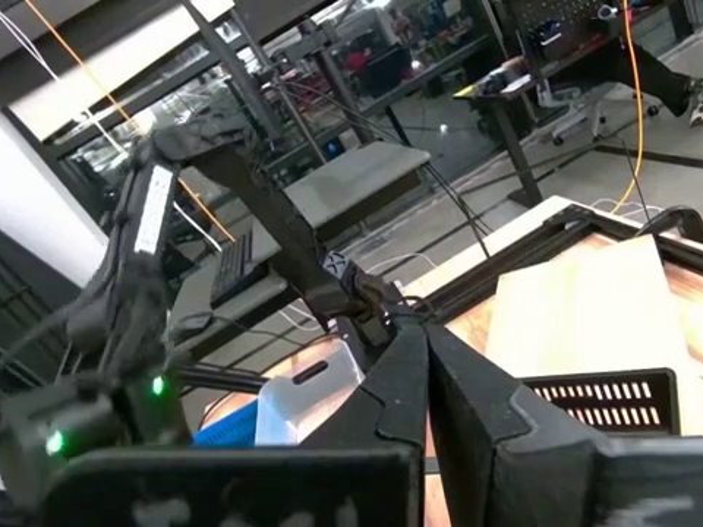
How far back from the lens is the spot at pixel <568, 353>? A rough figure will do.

approx. 18 inches

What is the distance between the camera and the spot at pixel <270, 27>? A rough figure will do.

approx. 137 inches

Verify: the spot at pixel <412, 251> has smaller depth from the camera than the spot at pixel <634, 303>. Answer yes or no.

no

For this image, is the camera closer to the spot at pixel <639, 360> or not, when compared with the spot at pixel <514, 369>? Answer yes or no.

yes

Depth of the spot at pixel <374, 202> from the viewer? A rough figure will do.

approx. 42 inches

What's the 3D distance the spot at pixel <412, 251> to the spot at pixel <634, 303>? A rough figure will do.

approx. 109 inches

